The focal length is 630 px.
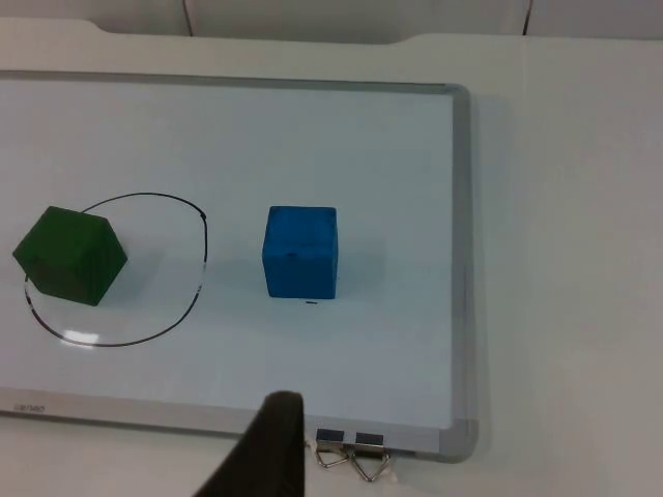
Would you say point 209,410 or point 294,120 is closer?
point 209,410

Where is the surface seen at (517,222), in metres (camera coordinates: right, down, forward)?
(0.150, -0.035, 0.507)

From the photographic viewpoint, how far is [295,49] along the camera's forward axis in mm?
694

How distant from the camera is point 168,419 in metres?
0.409

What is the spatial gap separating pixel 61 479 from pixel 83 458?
0.056ft

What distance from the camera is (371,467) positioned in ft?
1.261

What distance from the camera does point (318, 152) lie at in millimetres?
570

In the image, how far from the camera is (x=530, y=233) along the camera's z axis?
0.498m

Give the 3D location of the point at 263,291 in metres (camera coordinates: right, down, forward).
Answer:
(-0.050, 0.019, 0.471)

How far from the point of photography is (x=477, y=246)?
0.492 meters

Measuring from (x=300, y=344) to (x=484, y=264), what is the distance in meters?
0.154

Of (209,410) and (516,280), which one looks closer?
(209,410)

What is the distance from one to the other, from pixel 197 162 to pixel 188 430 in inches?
10.26

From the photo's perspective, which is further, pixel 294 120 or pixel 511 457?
pixel 294 120

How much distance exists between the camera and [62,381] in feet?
1.420

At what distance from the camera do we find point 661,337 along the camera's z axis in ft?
1.415

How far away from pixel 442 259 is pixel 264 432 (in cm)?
39.3

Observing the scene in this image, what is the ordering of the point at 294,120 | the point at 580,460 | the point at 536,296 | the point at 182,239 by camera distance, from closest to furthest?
the point at 580,460
the point at 536,296
the point at 182,239
the point at 294,120

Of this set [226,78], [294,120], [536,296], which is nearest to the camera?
[536,296]

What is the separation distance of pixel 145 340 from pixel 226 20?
453mm

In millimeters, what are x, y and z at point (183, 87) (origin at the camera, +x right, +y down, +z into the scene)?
(-150, -183, 650)

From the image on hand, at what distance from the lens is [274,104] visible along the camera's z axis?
2.041ft

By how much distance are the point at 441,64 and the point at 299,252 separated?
33.5 centimetres
